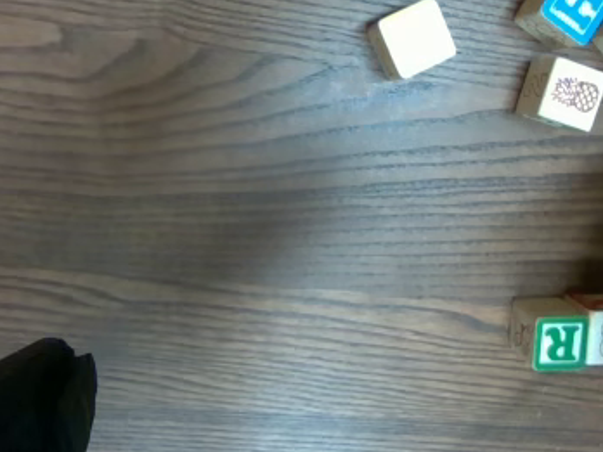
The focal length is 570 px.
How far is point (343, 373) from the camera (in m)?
0.315
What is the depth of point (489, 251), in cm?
31.7
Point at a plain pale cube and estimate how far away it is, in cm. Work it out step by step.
Location: (409, 35)
Edges: (381, 55), (445, 25)
Apparent size = √((445 - 381)² + (55 - 25)²) = 71 px
Physical size ≈ 3.3 cm
Depth = focal length · physical size / apparent size = 570 · 3.3 / 71 = 26.5 cm
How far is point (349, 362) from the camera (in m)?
0.314
